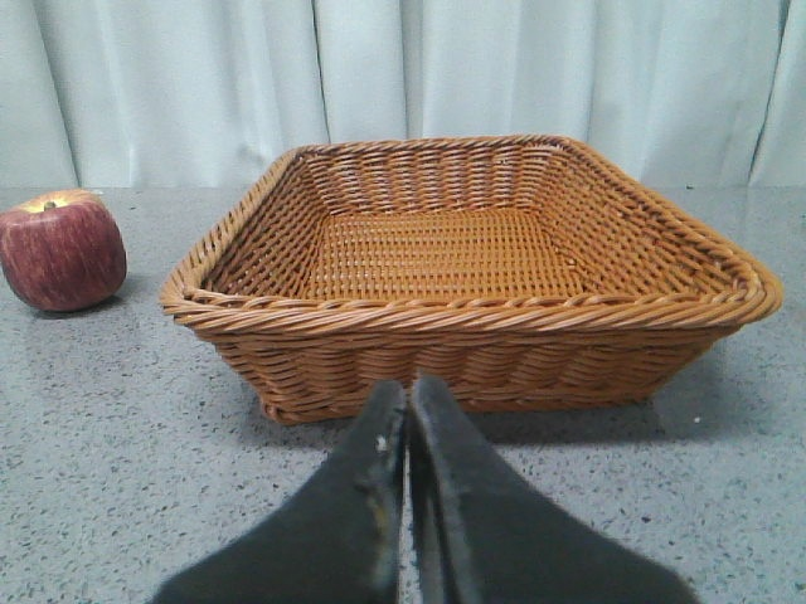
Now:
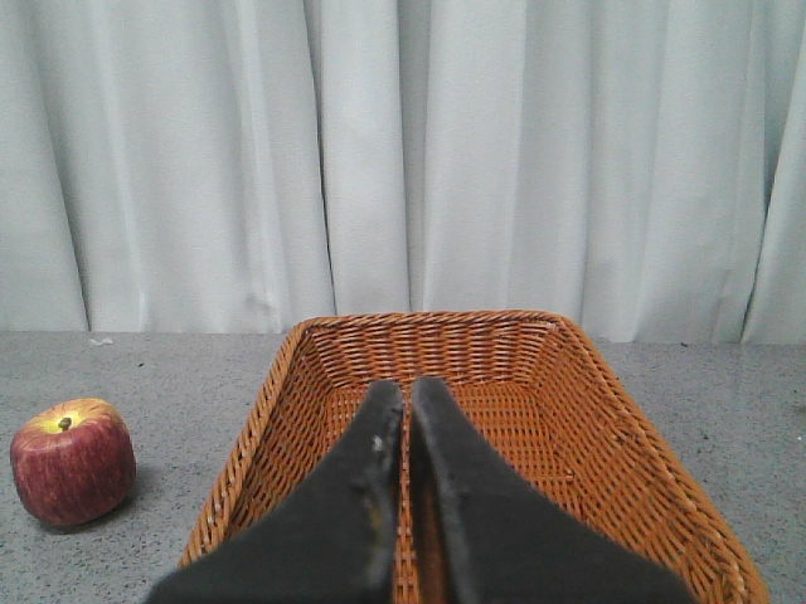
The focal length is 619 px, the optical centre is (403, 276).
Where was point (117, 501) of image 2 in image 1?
[109, 291]
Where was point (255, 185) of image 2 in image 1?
[242, 20]
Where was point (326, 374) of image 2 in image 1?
[322, 200]
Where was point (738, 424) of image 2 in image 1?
[745, 240]
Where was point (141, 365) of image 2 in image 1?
[133, 208]
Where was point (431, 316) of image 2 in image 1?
[430, 142]
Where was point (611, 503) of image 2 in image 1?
[615, 271]
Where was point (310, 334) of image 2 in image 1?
[303, 159]
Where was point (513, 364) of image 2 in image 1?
[514, 190]
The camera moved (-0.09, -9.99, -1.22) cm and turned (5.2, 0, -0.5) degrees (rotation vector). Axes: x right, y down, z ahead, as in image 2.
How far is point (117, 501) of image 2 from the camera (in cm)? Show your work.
Match in image 1: (109, 291)
Lens distortion: small
With the camera's turn undone = (109, 291) rotated by (-5.2, 0, 0.5) degrees = (107, 345)
Shift in y = 345 − 501 = -156 px
Pixels from centre = 345 − 276 = 69 px
Depth = (focal length × move down − pixels from centre × move ahead) ÷ shift = (619 × (-9.99) − 69 × (-1.22)) ÷ (-156) = (-6183.81 − (-84.18)) ÷ (-156) = -6099.63 ÷ (-156) = 39.1 cm
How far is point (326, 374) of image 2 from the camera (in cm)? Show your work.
Match in image 1: (322, 200)
Lens distortion: small
With the camera's turn undone = (322, 200) rotated by (-5.2, 0, 0.5) degrees = (323, 256)
Shift in y = 256 − 374 = -118 px
Pixels from centre = 256 − 276 = -20 px
Depth = (focal length × move down − pixels from centre × move ahead) ÷ shift = (619 × (-9.99) − (-20) × (-1.22)) ÷ (-118) = (-6183.81 − 24.4) ÷ (-118) = -6208.21 ÷ (-118) = 52.6 cm
